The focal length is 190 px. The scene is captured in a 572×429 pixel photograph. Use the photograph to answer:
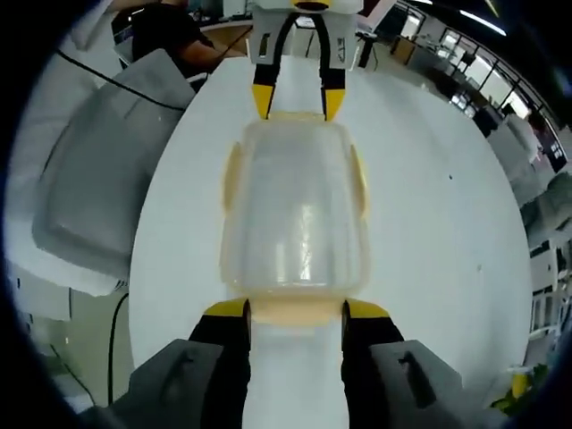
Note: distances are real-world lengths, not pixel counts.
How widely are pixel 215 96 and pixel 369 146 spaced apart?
0.348 metres

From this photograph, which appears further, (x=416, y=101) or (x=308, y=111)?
(x=416, y=101)

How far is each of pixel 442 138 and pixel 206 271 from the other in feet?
2.078

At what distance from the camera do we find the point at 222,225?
22.7 cm

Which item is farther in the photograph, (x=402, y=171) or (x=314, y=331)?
(x=402, y=171)

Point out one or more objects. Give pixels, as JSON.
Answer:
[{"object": "grey chair", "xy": [98, 197]}]

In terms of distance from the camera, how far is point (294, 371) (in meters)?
0.165

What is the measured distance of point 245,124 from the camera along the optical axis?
0.994 ft

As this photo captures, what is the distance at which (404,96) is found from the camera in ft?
1.458

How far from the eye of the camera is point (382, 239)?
0.786 feet

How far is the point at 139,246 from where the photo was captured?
0.664 ft

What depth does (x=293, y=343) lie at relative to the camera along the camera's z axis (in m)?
0.180

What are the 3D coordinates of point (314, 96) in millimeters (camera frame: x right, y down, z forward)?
(47, -269, 359)

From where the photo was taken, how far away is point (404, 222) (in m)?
0.253

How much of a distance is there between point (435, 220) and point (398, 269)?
13.0 centimetres

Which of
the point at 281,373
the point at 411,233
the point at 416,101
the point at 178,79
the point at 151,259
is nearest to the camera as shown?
the point at 281,373

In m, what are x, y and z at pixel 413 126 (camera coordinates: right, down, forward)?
(0.306, -0.232, 0.369)

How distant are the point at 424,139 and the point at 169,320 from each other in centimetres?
59.8
